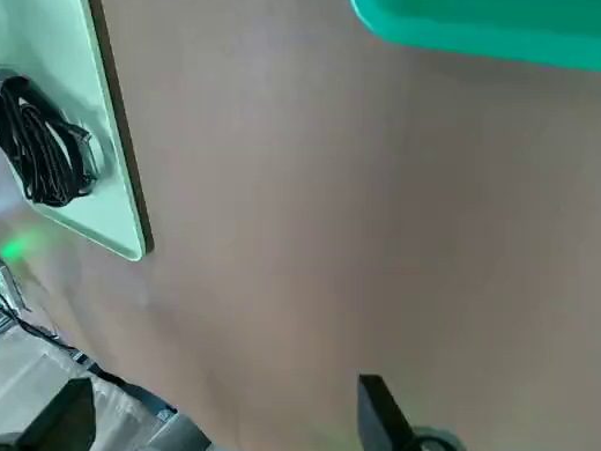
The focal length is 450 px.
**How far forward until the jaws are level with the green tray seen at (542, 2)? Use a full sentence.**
Projected onto the approach axis, the distance from the fingertips to the green tray seen at (542, 2) comes to 0.080 metres.

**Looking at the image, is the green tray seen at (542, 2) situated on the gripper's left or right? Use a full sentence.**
Horizontally, the green tray seen at (542, 2) is offset from the gripper to the right.

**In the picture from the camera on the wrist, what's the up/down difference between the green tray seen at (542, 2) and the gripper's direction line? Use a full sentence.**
The up/down offset of the green tray seen at (542, 2) from the tool axis, in the tool frame, is 0.153 metres up.

